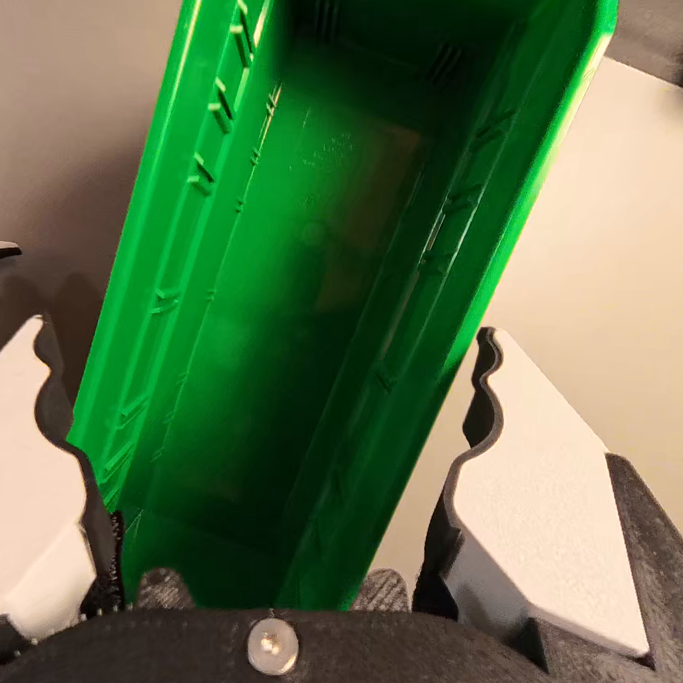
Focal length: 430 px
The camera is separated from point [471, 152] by 0.167 m.
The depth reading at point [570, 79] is 0.123 m.
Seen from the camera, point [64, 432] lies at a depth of 0.093 m.
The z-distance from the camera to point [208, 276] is 0.197 m.
